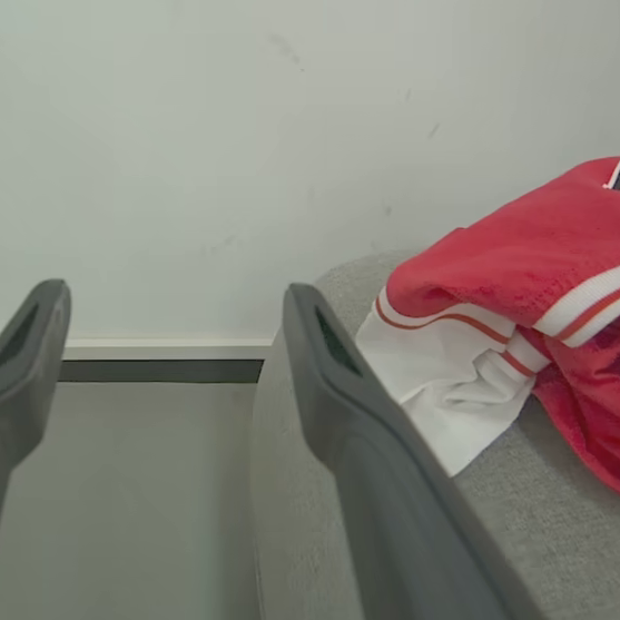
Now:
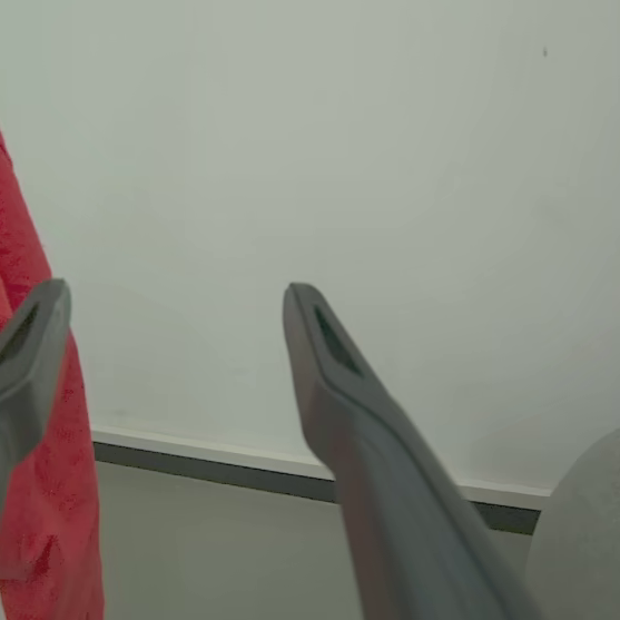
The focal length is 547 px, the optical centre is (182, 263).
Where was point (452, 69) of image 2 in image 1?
out of view
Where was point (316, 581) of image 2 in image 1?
[69, 466]
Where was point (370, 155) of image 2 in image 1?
out of view
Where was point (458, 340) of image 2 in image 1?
[197, 198]
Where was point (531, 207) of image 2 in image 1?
[261, 42]
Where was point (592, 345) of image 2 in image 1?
[323, 194]
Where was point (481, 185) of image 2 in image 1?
[208, 15]
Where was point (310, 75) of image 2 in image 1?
out of view
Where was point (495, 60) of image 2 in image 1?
out of view
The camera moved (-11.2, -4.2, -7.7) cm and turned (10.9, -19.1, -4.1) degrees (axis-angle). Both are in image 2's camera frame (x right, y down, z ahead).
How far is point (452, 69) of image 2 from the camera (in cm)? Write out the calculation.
In image 1: out of view, so can't triangulate
Estimated depth ≈ 55.1 cm
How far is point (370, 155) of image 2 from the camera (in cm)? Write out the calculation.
In image 1: out of view, so can't triangulate
Estimated depth ≈ 60.8 cm
